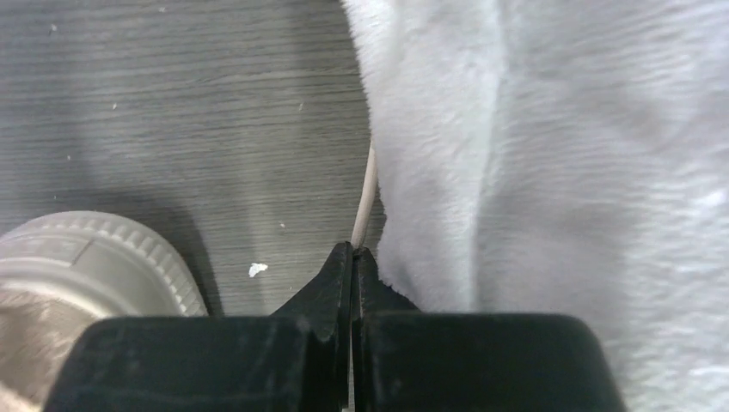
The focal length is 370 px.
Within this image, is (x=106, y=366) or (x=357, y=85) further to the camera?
(x=357, y=85)

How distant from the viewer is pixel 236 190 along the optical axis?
0.566 feet

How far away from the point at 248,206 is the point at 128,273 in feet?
0.187

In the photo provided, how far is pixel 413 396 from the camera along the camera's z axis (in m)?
0.031

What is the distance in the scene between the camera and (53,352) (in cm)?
11.2

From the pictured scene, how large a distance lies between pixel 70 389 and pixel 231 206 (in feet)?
0.489

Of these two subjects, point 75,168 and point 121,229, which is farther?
point 75,168

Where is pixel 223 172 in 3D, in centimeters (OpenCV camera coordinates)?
(-6.3, -1.7, 17.0)

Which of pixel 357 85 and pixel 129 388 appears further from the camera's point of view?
pixel 357 85

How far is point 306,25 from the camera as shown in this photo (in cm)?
15.2

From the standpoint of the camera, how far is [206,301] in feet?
0.622

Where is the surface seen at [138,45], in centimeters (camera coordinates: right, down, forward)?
(-9.1, -6.8, 15.2)

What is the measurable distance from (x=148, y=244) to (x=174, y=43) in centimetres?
8.3

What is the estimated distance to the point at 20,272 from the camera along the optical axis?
0.117m

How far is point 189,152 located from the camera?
0.166 meters

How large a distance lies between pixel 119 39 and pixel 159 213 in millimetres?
76

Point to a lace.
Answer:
(368, 192)

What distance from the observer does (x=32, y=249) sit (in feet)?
0.409
